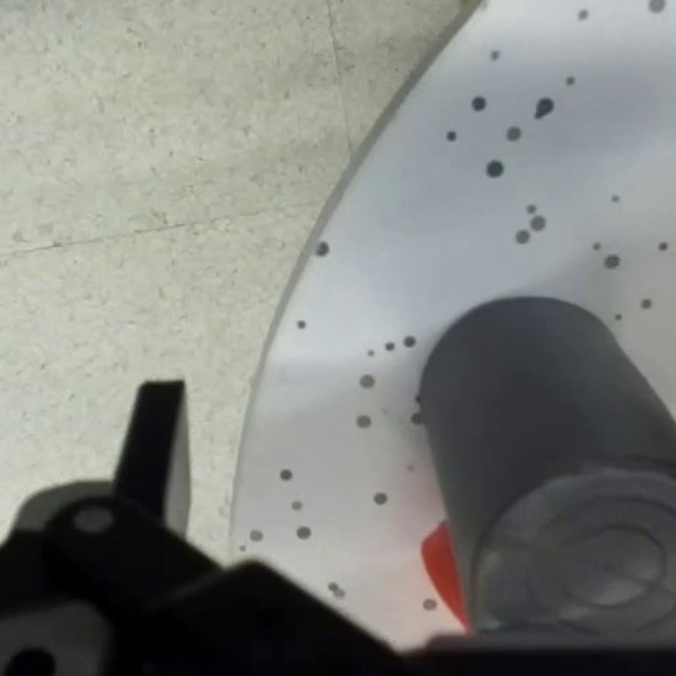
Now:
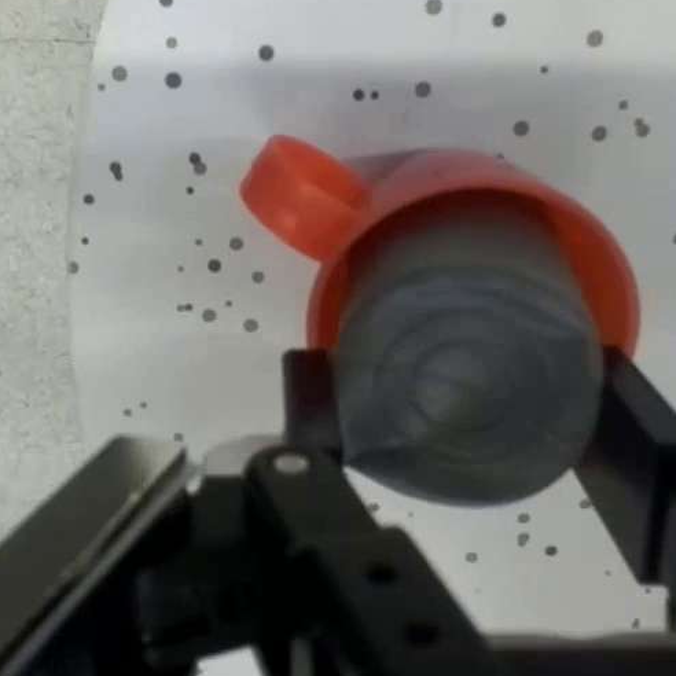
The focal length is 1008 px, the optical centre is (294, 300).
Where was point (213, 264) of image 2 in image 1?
hidden
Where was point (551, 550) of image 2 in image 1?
out of view
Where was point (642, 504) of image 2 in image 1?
on the gripper
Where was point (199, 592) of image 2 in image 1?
on the gripper
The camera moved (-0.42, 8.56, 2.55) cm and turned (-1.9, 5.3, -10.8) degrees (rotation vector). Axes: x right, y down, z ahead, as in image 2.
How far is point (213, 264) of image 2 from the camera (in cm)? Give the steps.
Same point in image 1: hidden, so can't triangulate
Depth ≈ 21.7 cm
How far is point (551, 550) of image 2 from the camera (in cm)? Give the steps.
Same point in image 1: out of view, so can't triangulate
Depth ≈ 25.1 cm
